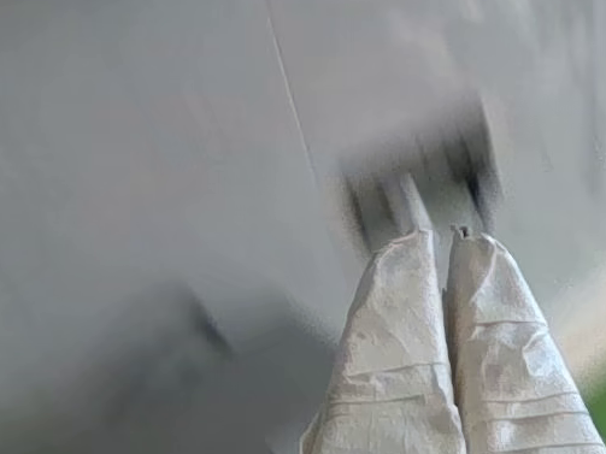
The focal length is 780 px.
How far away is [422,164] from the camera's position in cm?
72.9

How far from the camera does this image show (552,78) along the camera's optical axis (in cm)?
78.9

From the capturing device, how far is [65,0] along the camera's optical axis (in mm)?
558

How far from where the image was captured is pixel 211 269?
0.666 m

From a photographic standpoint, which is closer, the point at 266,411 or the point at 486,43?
the point at 266,411

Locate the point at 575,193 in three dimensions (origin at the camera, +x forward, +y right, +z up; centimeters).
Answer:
(85.9, 30.7, 3.8)

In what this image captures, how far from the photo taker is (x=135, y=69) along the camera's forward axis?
59.2 centimetres

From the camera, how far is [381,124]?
702mm

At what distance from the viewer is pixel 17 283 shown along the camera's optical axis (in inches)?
23.56

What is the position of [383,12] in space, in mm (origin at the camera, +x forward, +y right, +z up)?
(673, 70, 180)

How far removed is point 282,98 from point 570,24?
32.9 centimetres

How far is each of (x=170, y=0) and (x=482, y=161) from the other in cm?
33.9

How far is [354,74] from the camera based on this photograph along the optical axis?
2.214 ft

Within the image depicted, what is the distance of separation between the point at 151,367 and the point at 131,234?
10.6 centimetres

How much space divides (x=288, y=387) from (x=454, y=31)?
0.367m

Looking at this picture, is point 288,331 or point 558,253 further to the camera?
point 558,253

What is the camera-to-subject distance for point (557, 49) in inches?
30.79

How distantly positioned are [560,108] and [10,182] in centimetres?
53.9

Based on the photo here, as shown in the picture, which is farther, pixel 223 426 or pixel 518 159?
pixel 518 159

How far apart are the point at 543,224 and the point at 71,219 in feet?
1.650

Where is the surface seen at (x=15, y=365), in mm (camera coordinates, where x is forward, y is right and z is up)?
(617, -223, -109)
